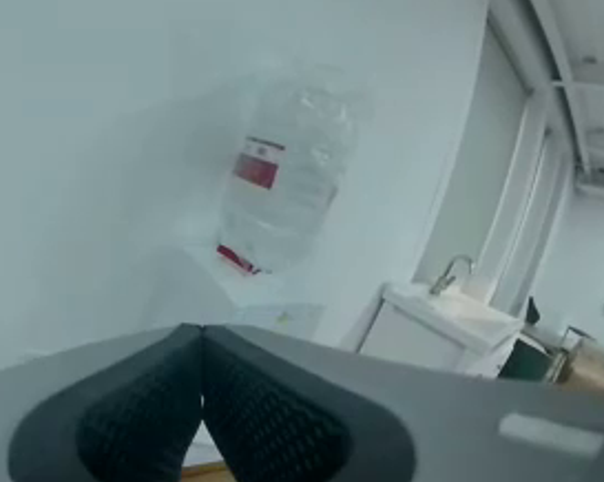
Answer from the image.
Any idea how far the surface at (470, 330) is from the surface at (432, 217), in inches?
22.7 in
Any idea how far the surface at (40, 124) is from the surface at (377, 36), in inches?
44.1 in
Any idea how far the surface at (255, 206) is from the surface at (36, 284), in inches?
22.6 in
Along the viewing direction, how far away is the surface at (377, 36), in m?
1.083 m
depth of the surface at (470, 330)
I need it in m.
1.455 m
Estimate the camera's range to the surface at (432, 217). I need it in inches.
69.0 in
